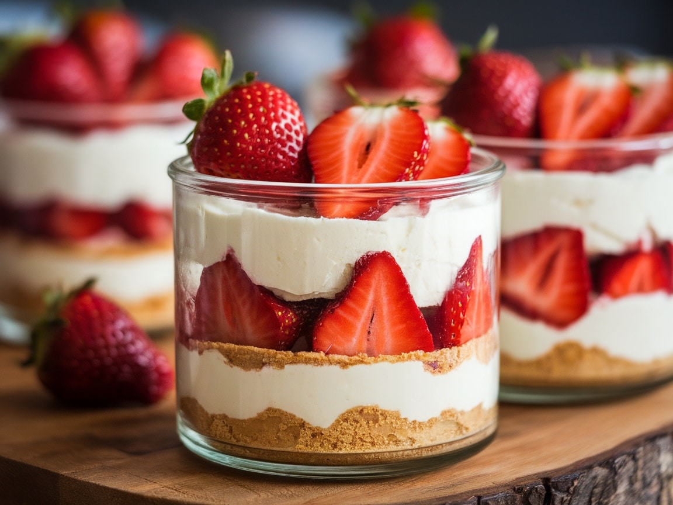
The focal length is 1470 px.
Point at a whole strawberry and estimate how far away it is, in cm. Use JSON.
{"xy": [97, 353], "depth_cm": 43.0}
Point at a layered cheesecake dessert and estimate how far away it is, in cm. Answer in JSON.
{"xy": [336, 290], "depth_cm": 35.9}
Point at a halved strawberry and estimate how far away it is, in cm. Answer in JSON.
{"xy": [373, 313], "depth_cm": 35.8}
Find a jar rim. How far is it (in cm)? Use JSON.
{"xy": [448, 185], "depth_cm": 36.8}
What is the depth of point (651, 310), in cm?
43.5
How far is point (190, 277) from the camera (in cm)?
38.0
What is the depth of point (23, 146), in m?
0.502
